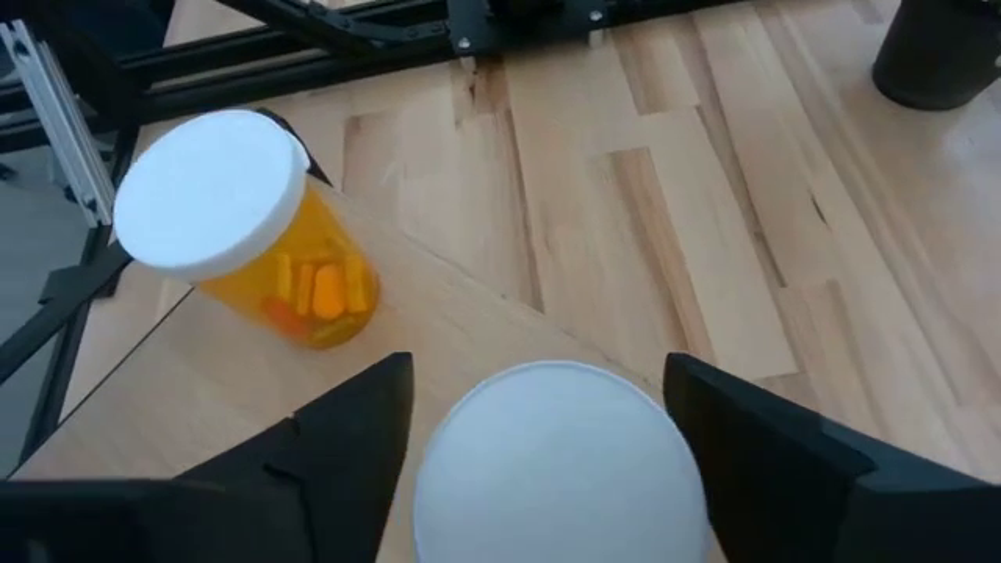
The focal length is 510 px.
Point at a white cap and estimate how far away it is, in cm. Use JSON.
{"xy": [551, 459], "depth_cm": 7.7}
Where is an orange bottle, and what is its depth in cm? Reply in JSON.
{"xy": [249, 219], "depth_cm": 11.2}
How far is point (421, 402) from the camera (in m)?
0.156
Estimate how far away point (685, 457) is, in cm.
7.9
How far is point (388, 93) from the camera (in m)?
0.431
